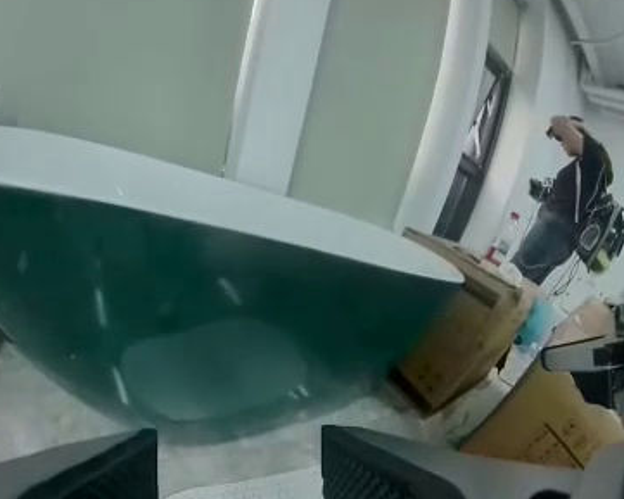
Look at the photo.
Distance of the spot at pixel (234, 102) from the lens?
0.948 m.

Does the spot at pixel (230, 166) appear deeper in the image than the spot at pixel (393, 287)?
Yes.

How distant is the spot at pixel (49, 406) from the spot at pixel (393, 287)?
0.864 m.

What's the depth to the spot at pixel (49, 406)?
0.364 m.

